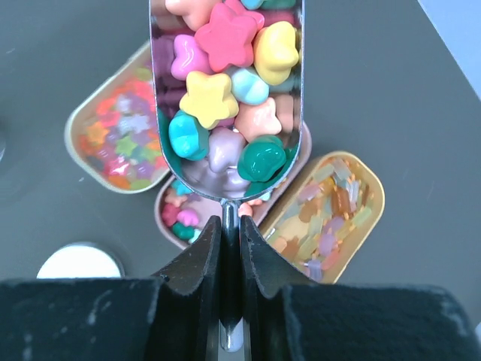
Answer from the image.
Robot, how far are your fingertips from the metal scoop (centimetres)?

~2.9 cm.

